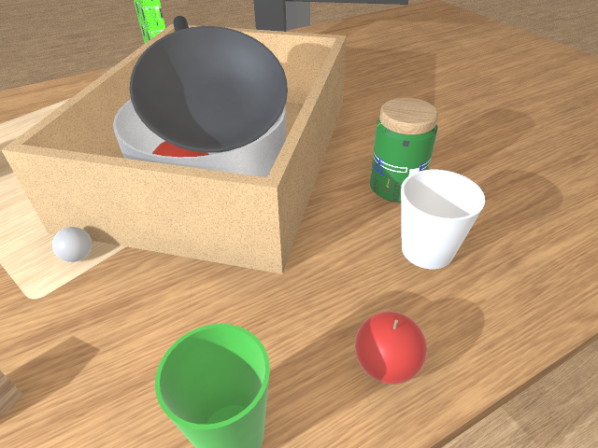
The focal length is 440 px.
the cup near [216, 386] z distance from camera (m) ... 0.349
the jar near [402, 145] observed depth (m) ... 0.505
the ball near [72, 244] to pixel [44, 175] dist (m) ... 0.079
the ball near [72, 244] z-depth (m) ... 0.475
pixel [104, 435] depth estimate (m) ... 0.356
